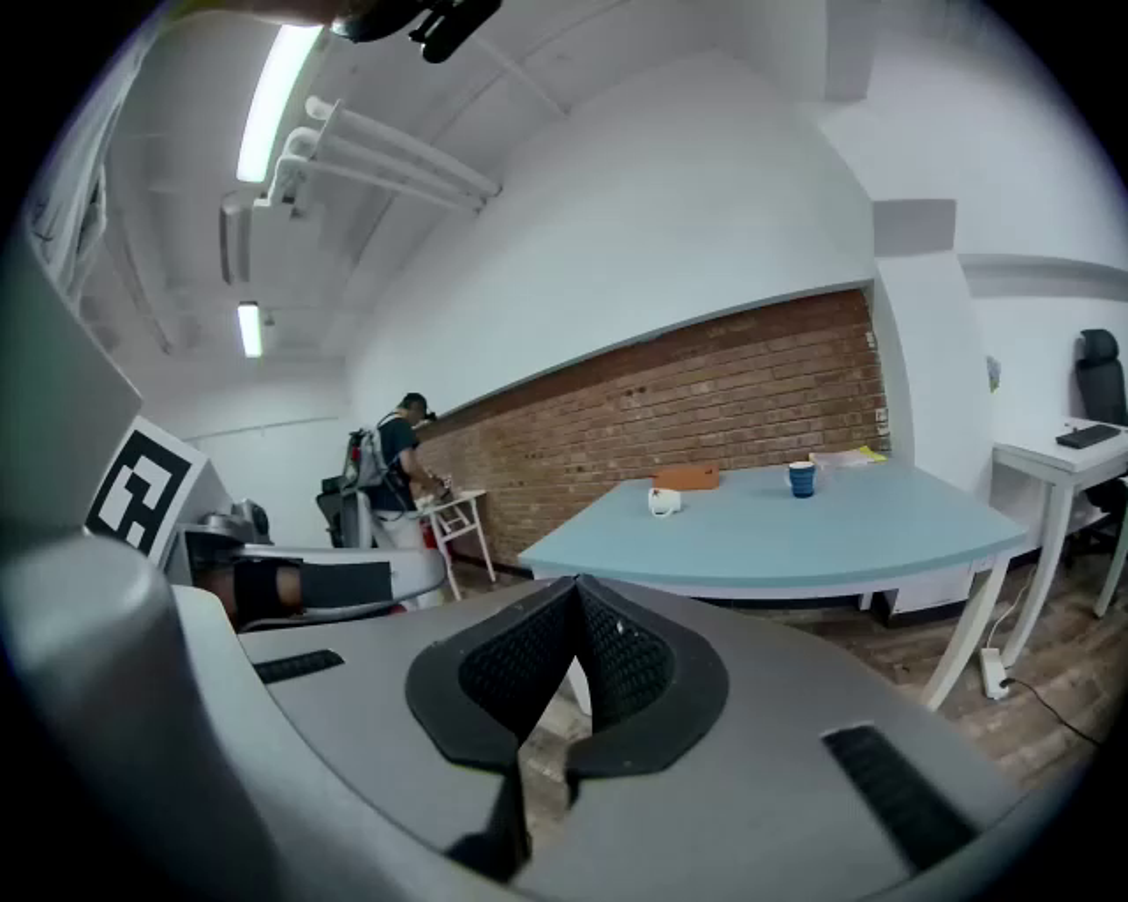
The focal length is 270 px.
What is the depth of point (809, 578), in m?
0.334
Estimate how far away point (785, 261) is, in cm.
69.5
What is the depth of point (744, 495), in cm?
75.9
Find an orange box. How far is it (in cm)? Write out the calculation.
Position in the image: (695, 478)
Endpoints: (652, 480), (717, 476)
Span in pixels = √((717 − 652)² + (480 − 476)²) = 65 px
Actual span ≈ 24.4 cm
Depth = focal length × actual span / span in pixels = 270 × 24.4 / 65 = 101.4 cm
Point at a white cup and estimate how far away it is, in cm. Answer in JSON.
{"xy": [663, 499], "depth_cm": 77.5}
